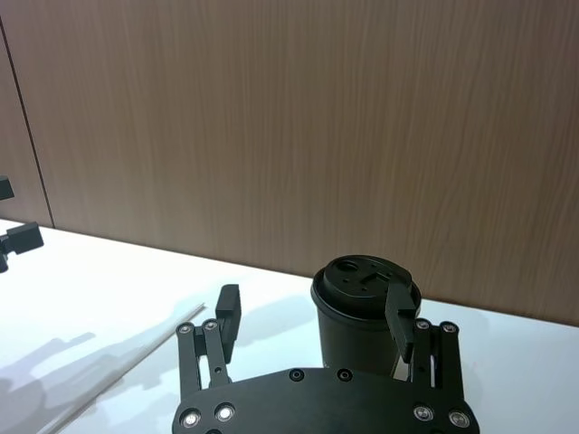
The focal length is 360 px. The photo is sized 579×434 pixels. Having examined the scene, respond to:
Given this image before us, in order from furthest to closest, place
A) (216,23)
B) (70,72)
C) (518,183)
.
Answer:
1. (70,72)
2. (216,23)
3. (518,183)

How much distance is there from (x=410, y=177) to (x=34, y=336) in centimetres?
45.0

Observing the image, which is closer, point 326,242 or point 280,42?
point 280,42

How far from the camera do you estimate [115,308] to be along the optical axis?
1.402 ft

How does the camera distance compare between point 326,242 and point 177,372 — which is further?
point 326,242

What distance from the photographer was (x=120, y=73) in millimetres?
473

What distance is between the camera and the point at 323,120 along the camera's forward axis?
0.412 m

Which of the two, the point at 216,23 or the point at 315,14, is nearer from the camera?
the point at 315,14

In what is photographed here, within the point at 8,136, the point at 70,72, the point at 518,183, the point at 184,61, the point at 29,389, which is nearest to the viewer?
the point at 29,389

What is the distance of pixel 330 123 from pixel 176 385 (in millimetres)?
315

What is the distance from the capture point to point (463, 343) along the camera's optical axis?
378 mm

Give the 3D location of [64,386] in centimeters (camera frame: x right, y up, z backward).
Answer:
(-20.6, -15.4, -32.0)

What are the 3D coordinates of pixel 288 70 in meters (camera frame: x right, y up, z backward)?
(-0.003, 0.168, -0.404)

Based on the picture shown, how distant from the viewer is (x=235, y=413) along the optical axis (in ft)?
0.341

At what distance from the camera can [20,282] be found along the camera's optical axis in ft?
1.574

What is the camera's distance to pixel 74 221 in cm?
60.9

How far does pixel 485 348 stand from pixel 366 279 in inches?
7.23

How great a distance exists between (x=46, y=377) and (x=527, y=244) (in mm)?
511

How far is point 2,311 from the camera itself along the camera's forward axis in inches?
16.65

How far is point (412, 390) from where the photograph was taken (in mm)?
109

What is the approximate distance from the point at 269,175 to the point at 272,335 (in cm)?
19.8

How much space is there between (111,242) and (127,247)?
0.035 meters

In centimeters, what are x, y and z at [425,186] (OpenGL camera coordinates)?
(15.3, 3.5, -40.4)
